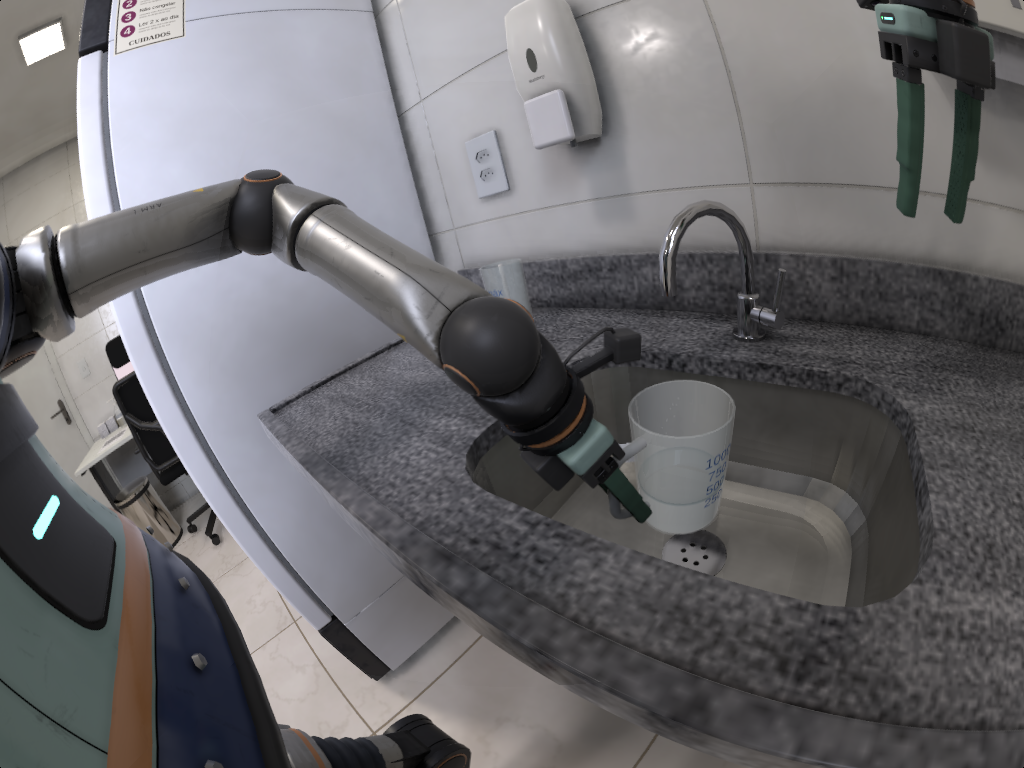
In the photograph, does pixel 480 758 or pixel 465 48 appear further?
pixel 480 758

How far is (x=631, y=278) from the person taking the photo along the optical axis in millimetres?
564

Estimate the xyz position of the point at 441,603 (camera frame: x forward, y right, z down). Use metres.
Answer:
(0.226, -0.047, 0.147)

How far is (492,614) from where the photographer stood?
0.176m

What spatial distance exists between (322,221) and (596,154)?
438 mm

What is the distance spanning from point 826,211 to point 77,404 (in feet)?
11.470

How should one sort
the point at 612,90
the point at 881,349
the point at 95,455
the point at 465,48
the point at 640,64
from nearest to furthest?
the point at 881,349
the point at 640,64
the point at 612,90
the point at 465,48
the point at 95,455

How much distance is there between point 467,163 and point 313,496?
742mm

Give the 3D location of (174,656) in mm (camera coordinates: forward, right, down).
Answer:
(74, -121, 98)

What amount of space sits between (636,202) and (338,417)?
52.6 centimetres

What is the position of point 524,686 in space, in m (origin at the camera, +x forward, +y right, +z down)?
(0.826, 0.034, 0.825)

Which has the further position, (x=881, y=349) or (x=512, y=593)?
(x=881, y=349)

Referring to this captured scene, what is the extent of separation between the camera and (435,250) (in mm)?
863

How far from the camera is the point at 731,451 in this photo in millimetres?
415

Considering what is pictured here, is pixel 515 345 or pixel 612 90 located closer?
pixel 515 345

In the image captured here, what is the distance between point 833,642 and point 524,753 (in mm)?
964

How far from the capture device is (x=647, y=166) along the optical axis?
18.74 inches

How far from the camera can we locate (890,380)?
0.248 metres

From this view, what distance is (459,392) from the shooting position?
0.453 m

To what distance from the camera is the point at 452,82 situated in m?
0.594

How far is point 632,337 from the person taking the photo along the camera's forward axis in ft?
0.937

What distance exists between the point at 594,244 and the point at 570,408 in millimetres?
430

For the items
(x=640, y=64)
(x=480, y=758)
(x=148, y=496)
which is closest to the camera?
(x=640, y=64)
